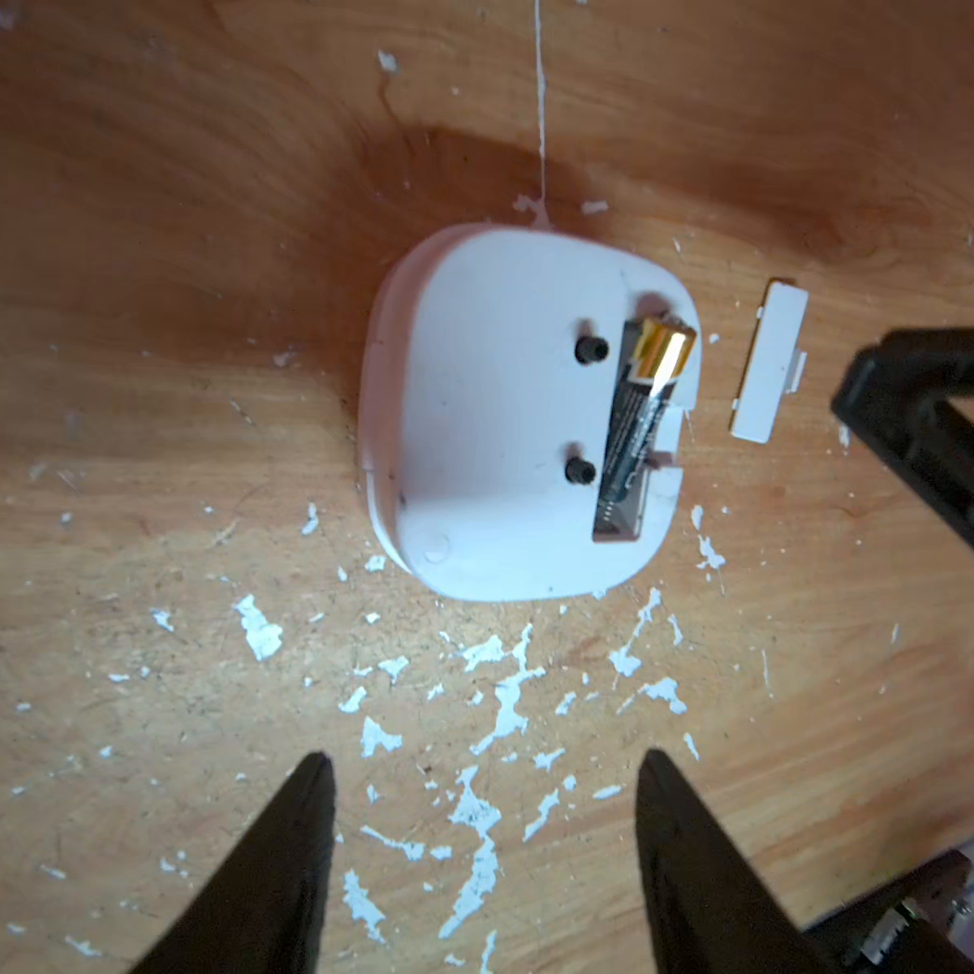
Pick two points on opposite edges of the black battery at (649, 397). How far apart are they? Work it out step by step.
True size: about 5.9 cm
Edge pixels: (627, 540), (662, 314)
Apparent size = sqrt((662 - 627)^2 + (540 - 314)^2) = 229 px
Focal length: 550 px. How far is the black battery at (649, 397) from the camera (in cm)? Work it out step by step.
Depth = focal length * true size / apparent size = 550 * 5.9 / 229 = 14.2 cm
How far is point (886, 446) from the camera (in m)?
0.107
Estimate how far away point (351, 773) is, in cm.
18.0
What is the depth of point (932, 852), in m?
0.397
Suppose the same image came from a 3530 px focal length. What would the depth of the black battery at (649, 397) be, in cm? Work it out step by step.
Depth = focal length * true size / apparent size = 3530 * 5.9 / 229 = 90.9 cm
